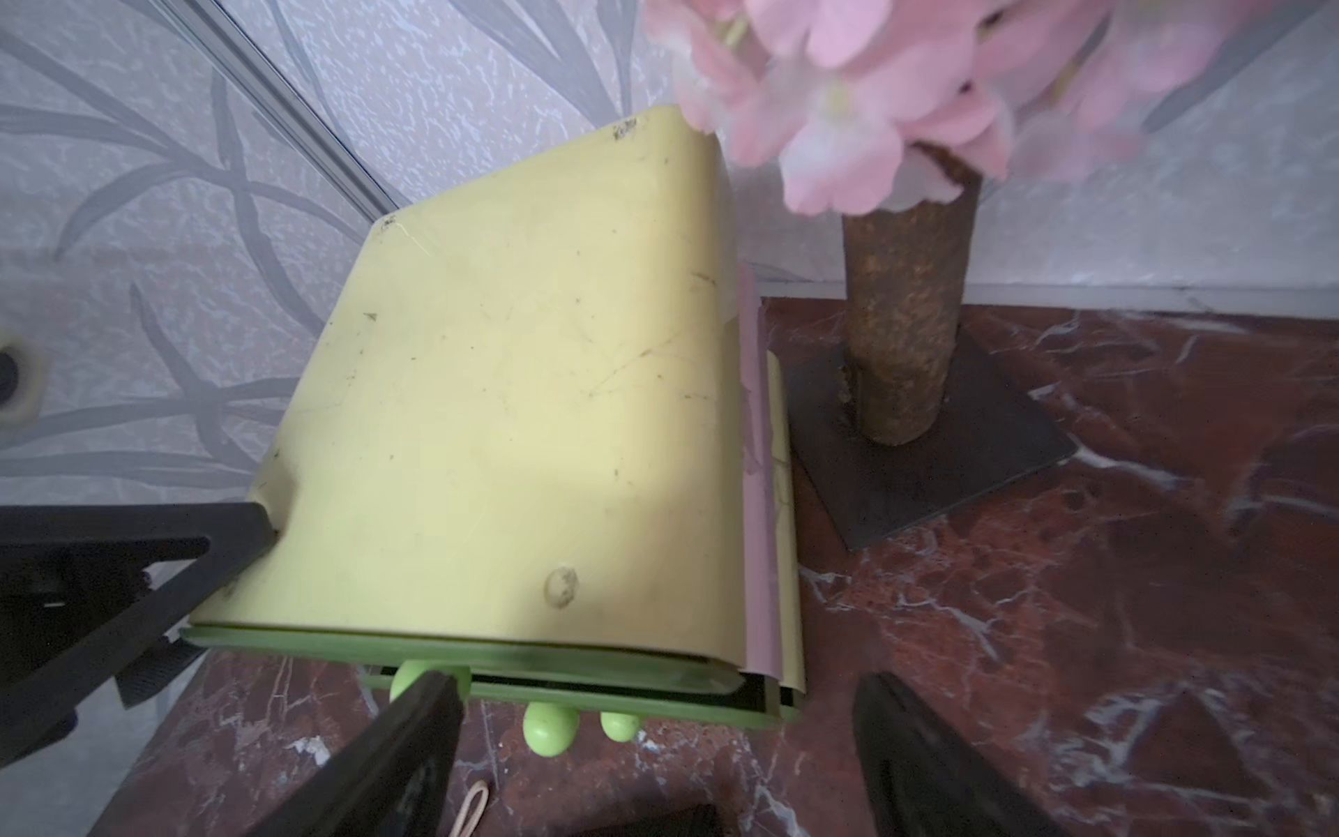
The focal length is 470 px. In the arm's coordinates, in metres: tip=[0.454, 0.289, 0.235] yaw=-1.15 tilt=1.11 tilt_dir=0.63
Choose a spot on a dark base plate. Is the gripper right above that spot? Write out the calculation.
Dark base plate: at (942, 464)
Going straight down, the gripper lands at: (671, 695)
Error right in the image ≈ 0.110 m
Error up in the image ≈ 0.140 m
Image right, in the arm's axes = (cos(yaw), sin(yaw)) = (cos(-1.15), sin(-1.15)) = (0.408, -0.913)
Image up, in the arm's axes = (-sin(yaw), cos(yaw)) = (0.913, 0.408)
Move = error right · image right + error up · image up = 0.110 · (0.408, -0.913) + 0.140 · (0.913, 0.408) = (0.173, -0.043) m
New position = tip + move = (0.454, 0.289) + (0.173, -0.043) = (0.627, 0.246) m
Distance to move = √(0.173² + (-0.043)²) = 0.178 m
Lined up (within 0.02 m)? 0.178 ≥ 0.02, so no
